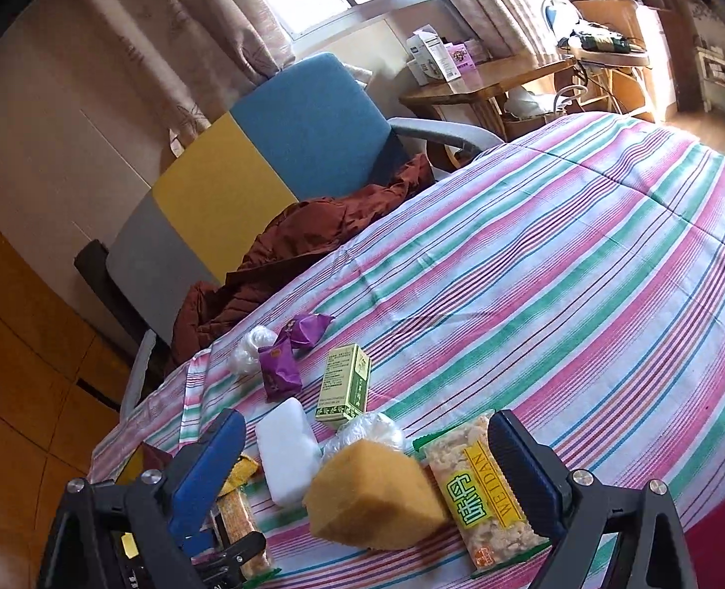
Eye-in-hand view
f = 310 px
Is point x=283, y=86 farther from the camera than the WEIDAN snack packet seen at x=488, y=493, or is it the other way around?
point x=283, y=86
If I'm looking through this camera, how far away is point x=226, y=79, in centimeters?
80.8 centimeters
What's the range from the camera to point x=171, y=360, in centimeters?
63.2 centimeters
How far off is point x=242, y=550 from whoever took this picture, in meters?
0.158 meters
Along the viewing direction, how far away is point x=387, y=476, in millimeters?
133 millimeters
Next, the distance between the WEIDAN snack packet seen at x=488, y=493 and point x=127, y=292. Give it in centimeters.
127.3 centimeters
